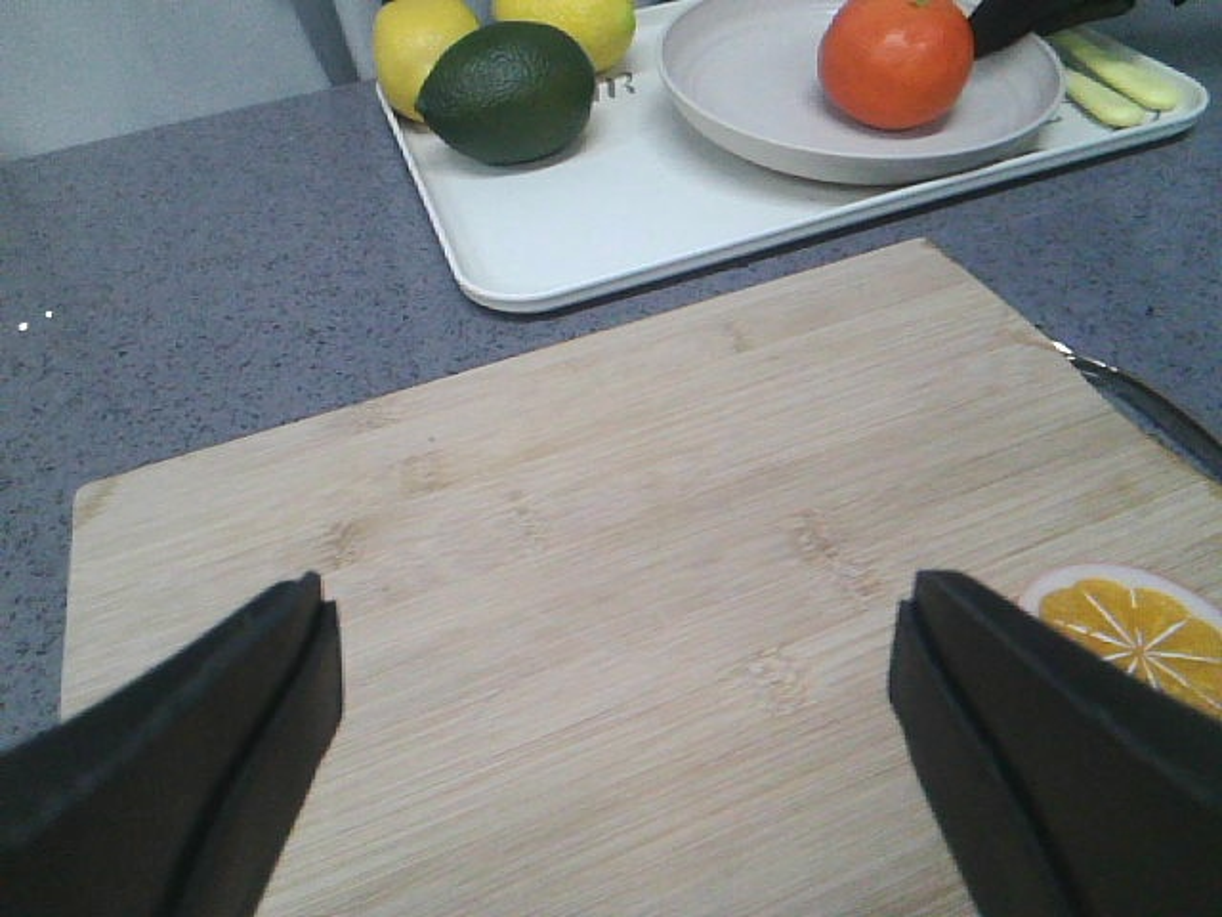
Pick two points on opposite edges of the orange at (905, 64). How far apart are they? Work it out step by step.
True span ≈ 7.0 cm
Edges: (818, 64), (970, 64)
Span in pixels = 970 - 818 = 152 px
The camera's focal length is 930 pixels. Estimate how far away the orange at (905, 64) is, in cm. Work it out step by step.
Depth = focal length * true span / span in pixels = 930 * 7.0 / 152 = 42.8 cm
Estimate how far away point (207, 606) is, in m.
0.28
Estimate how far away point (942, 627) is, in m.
0.10
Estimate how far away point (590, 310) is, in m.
0.39
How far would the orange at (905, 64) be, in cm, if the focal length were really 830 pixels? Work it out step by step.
Depth = focal length * true span / span in pixels = 830 * 7.0 / 152 = 38.2 cm
